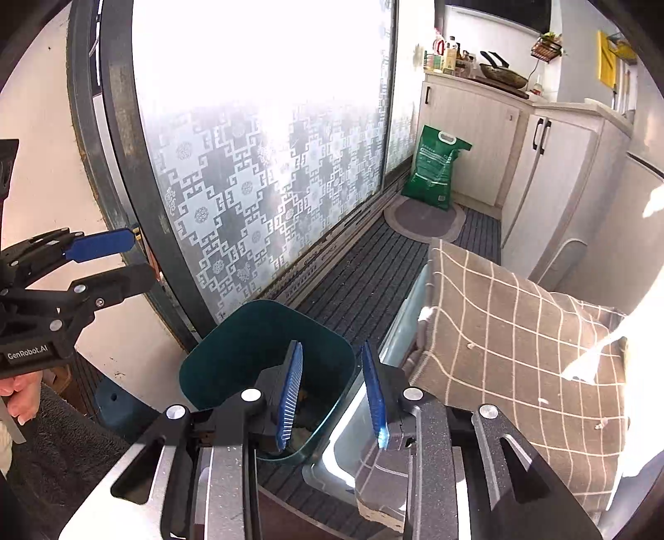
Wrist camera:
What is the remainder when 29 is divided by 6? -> The remainder is 5, because 6 times 4 is 24.
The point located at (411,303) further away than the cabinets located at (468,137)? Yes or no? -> No.
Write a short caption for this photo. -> Robot grippers reach toward a dark bin beside a brown checked cloth in a narrow kitchen.
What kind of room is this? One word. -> Kitchen
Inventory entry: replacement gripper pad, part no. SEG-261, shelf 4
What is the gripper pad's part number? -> SEG-261
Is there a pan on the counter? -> Yes, a dark one.
